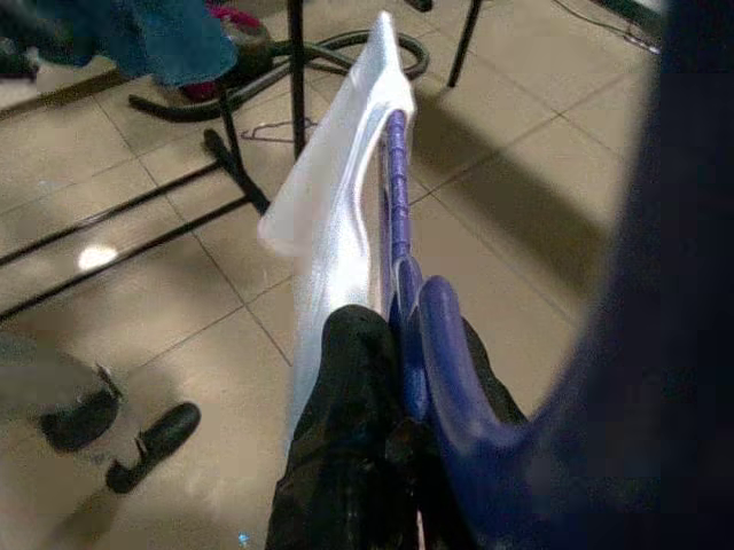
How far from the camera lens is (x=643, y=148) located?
2.18 inches

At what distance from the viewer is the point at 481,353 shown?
7.1 centimetres

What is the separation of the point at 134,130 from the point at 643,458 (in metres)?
1.430

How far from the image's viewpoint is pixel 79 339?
93.2cm

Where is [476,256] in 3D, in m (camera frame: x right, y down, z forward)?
(0.255, -0.031, 1.069)

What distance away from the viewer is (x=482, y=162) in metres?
1.211

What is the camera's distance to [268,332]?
0.953 m

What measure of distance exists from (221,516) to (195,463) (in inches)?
4.11

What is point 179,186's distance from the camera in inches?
44.94

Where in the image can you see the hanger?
(396, 195)

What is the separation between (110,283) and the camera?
3.278 feet

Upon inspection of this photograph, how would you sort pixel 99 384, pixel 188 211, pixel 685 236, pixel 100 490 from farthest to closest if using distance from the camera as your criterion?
1. pixel 188 211
2. pixel 100 490
3. pixel 99 384
4. pixel 685 236

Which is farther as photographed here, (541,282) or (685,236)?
(541,282)

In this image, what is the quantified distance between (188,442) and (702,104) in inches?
36.94

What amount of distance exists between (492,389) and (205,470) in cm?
89.0

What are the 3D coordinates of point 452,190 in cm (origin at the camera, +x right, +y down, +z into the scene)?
(21.6, -19.9, 116.2)

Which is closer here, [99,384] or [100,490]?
[99,384]

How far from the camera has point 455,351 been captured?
0.068 m
